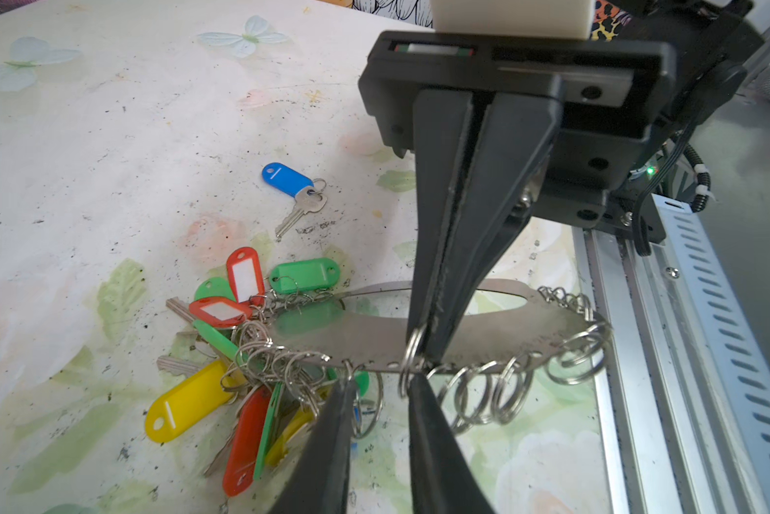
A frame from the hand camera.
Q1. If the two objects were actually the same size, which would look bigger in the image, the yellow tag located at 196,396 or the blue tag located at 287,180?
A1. The yellow tag.

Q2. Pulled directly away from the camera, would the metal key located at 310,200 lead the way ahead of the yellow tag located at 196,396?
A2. Yes.

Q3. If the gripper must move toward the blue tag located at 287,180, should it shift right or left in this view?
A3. Left.

